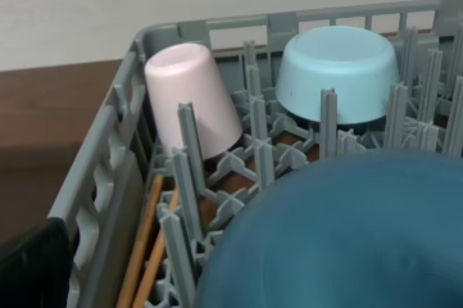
Robot, is the pink cup at <182, 72> under 14 centimeters from your finger tips? (yes/no)
=> no
Does the wooden chopstick at <148, 220> lie closer than 40 centimeters to the tips of the claw? (yes/no)
=> yes
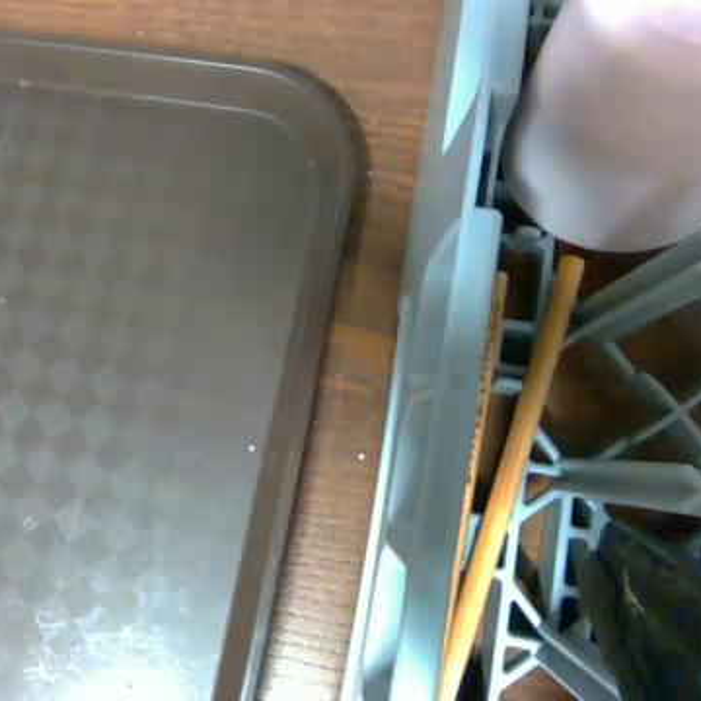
Robot, is the wooden chopstick at <481, 567> under 30 centimeters from your finger tips? (yes/no)
=> yes
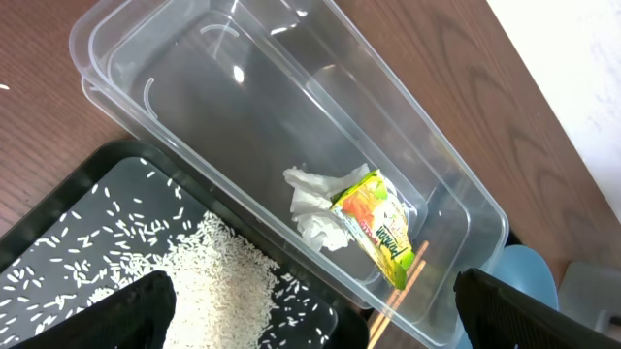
Robot, is the white tissue at <315, 187> under 7 centimeters from your finger tips? (yes/no)
=> no
